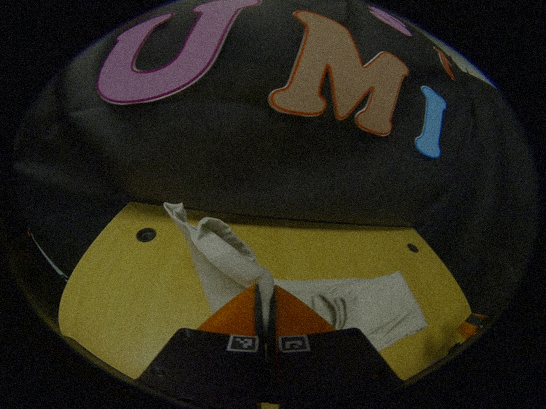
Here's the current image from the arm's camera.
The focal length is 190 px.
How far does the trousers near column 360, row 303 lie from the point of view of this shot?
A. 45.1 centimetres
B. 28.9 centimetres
B. 28.9 centimetres
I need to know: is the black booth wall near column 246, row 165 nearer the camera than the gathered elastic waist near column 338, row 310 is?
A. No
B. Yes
A. No
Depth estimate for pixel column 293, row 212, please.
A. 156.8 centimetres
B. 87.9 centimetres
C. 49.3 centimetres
C. 49.3 centimetres
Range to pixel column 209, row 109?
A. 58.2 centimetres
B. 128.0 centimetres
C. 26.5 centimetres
C. 26.5 centimetres
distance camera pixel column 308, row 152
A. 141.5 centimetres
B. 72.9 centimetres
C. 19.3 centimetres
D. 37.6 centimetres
D. 37.6 centimetres
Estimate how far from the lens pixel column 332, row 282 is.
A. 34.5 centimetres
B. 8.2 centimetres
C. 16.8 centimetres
A. 34.5 centimetres
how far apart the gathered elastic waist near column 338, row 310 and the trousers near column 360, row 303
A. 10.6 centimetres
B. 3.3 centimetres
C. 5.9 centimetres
C. 5.9 centimetres
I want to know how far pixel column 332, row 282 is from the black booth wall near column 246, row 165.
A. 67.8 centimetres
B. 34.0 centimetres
B. 34.0 centimetres
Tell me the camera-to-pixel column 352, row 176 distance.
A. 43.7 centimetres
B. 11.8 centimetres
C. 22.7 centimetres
A. 43.7 centimetres
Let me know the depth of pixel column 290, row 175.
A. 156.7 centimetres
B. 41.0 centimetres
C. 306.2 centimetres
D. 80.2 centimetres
B. 41.0 centimetres
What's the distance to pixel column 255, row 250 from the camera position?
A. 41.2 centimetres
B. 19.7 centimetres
A. 41.2 centimetres
